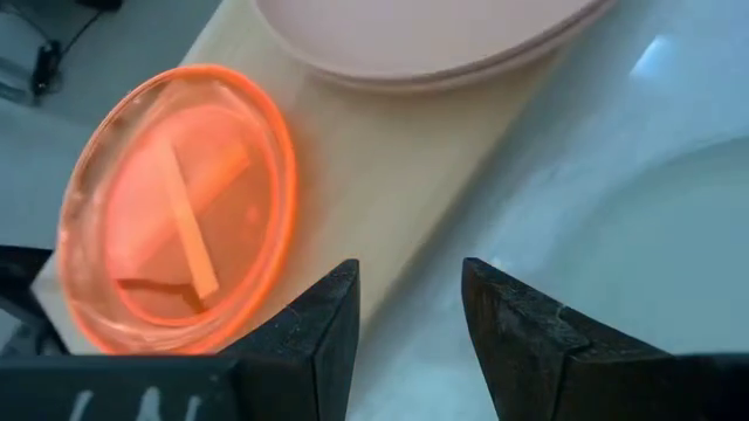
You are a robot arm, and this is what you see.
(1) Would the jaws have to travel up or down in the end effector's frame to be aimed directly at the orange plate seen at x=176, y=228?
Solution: Down.
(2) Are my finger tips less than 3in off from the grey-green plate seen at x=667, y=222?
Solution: No.
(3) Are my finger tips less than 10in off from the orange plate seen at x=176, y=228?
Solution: Yes.
